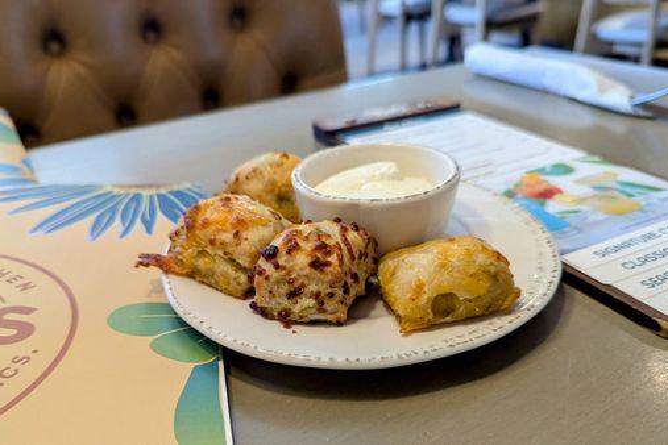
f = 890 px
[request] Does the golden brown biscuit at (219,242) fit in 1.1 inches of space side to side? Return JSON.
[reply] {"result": false}
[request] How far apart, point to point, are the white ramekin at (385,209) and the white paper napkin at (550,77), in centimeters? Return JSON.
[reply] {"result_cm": 34}
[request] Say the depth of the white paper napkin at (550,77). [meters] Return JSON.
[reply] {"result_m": 0.68}
